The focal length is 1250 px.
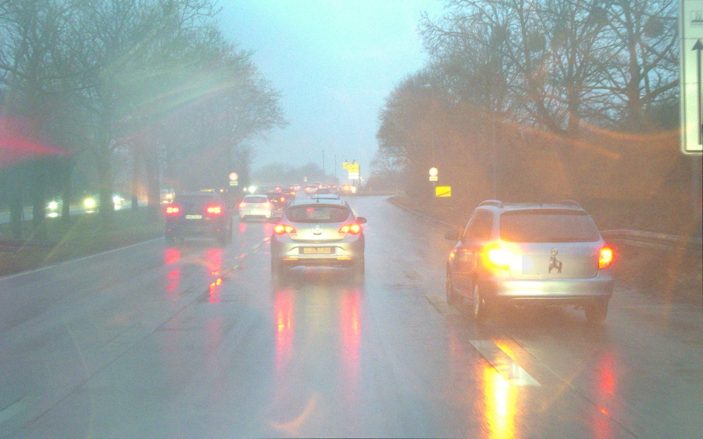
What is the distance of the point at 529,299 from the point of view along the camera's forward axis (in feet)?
46.8

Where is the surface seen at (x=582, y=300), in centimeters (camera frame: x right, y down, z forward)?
(264, 96, 1419)

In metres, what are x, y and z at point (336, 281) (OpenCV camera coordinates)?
(-0.22, 1.16, 22.09)

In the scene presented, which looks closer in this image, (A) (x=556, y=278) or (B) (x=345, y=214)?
(A) (x=556, y=278)

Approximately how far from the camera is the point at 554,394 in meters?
14.2

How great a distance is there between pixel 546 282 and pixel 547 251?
0.35m

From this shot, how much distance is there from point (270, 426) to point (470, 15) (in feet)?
25.5

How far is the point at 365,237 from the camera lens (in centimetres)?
2223

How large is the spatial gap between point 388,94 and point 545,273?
795cm

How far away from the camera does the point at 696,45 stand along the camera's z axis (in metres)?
21.5

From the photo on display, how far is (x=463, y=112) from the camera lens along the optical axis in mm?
21670

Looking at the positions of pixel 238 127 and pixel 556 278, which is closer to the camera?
pixel 556 278

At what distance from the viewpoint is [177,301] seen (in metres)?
21.7

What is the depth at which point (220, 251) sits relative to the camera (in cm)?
2171

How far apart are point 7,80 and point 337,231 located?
6252 mm

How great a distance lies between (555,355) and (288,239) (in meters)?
9.04

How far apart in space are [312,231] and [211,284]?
81.8 inches

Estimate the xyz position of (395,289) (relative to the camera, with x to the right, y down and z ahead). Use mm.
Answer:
(804, 1297, 21818)

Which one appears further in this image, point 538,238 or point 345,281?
point 345,281

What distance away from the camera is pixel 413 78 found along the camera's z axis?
21.6 metres

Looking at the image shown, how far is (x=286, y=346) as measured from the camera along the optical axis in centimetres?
2178
